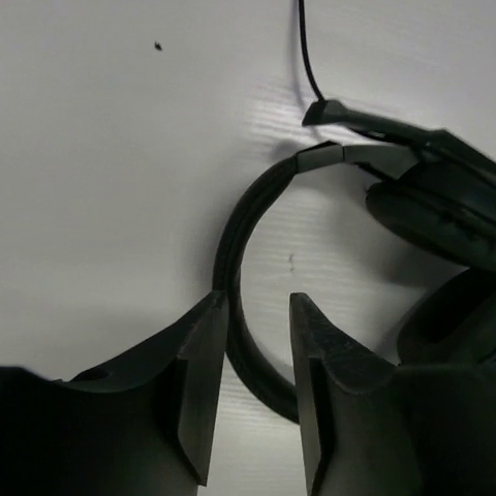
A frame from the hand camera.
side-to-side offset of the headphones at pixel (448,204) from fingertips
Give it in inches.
right 3.5 inches

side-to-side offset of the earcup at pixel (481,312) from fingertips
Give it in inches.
right 4.4 inches

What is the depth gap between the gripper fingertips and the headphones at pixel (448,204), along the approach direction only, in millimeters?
56 millimeters

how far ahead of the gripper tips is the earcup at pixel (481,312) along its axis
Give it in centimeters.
2.2 centimeters

